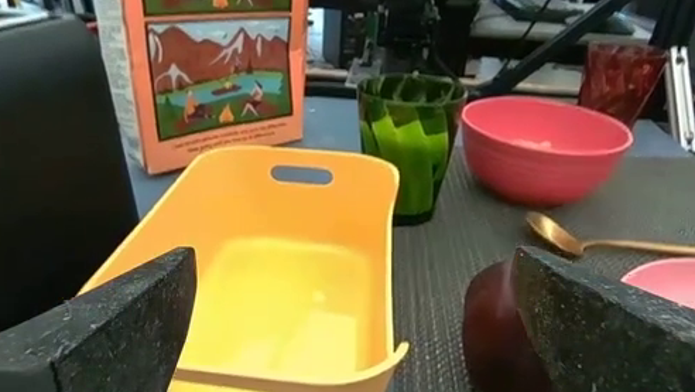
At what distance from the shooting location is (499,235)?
40.7 cm

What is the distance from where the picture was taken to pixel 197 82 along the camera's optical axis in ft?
1.483

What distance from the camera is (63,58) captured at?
0.793ft

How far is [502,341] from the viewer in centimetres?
22.7

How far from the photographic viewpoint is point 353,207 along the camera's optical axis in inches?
13.99

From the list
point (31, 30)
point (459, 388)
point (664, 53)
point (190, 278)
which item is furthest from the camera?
point (664, 53)

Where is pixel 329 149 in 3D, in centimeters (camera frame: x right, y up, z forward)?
(-2.2, 5.6, 55.3)

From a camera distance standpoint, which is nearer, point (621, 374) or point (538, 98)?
point (621, 374)

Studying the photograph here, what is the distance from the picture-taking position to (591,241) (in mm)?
404

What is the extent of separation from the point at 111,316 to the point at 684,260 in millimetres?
382

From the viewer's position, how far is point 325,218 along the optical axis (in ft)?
1.191

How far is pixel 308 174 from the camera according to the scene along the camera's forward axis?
0.361m

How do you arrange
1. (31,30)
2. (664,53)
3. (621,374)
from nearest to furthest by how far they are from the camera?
(621,374) → (31,30) → (664,53)

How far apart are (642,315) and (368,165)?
0.272 metres

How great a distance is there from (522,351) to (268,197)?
21.2 centimetres

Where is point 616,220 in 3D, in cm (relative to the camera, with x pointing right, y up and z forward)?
(24.6, -2.3, 43.6)

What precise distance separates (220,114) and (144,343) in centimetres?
43.2

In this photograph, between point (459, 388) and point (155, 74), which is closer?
point (459, 388)

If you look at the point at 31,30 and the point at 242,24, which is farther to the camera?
the point at 242,24

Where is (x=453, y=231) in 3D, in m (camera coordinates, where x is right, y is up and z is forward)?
(0.093, -0.031, 0.408)

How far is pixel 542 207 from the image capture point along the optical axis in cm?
45.0

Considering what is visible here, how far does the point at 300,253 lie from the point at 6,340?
12.03 inches

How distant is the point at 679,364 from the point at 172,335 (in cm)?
8.6
